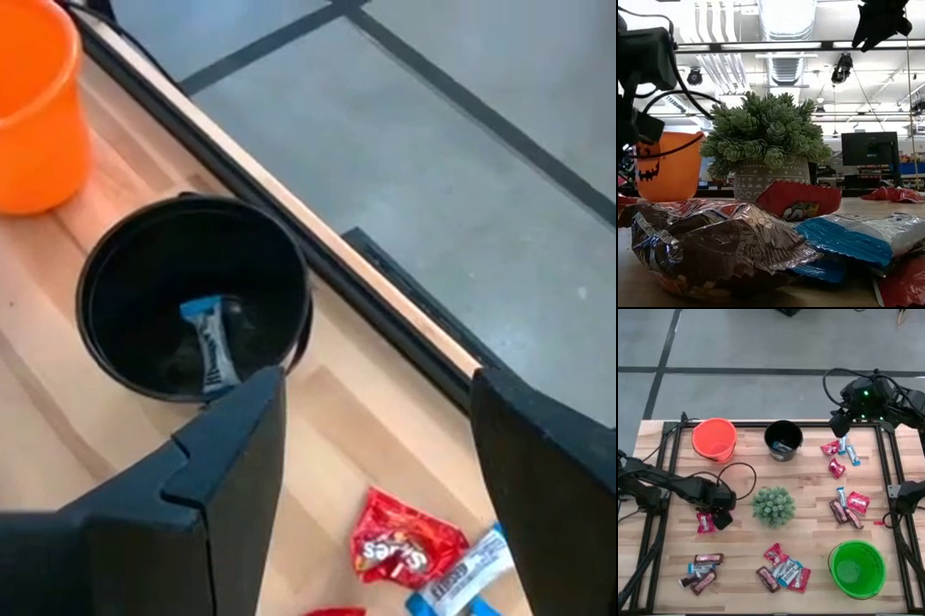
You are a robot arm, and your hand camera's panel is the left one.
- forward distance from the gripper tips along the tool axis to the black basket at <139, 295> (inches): 11.6
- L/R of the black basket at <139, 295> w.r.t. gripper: left
